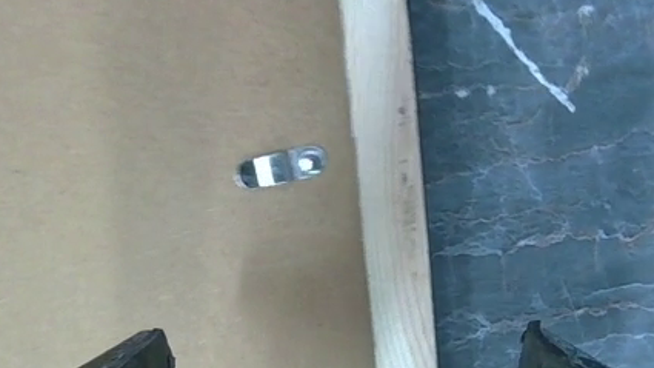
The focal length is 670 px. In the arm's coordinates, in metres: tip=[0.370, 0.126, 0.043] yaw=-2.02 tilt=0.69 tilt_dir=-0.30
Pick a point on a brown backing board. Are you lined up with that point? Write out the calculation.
Brown backing board: pixel (5, 70)
Going straight down, the gripper lands at: (358, 305)
Offset right in the image ≈ -0.097 m
Offset up in the image ≈ 0.063 m
Image right, in the arm's axes = (cos(yaw), sin(yaw)) = (cos(-2.02), sin(-2.02)) = (-0.434, -0.901)
Image up, in the arm's axes = (-sin(yaw), cos(yaw)) = (0.901, -0.434)
Move = offset right × image right + offset up × image up = -0.097 × (-0.434, -0.901) + 0.063 × (0.901, -0.434) = (0.099, 0.060) m
Goal = tip + move = (0.370, 0.126) + (0.099, 0.060) = (0.469, 0.186) m
Length of the move = √(0.099² + 0.060²) = 0.116 m
Lined up (within 0.02 m)? 0.116 ≥ 0.02, so no
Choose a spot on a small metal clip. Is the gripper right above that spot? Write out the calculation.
Small metal clip: pixel (296, 165)
Going straight down, the gripper lands at: (358, 305)
Offset right in the image ≈ -0.016 m
Offset up in the image ≈ 0.038 m
Image right, in the arm's axes = (cos(yaw), sin(yaw)) = (cos(-2.02), sin(-2.02)) = (-0.434, -0.901)
Image up, in the arm's axes = (-sin(yaw), cos(yaw)) = (0.901, -0.434)
Move = offset right × image right + offset up × image up = -0.016 × (-0.434, -0.901) + 0.038 × (0.901, -0.434) = (0.041, -0.002) m
Goal = tip + move = (0.370, 0.126) + (0.041, -0.002) = (0.411, 0.124) m
Length of the move = √(0.041² + (-0.002)²) = 0.041 m
Lined up (within 0.02 m)? 0.041 ≥ 0.02, so no
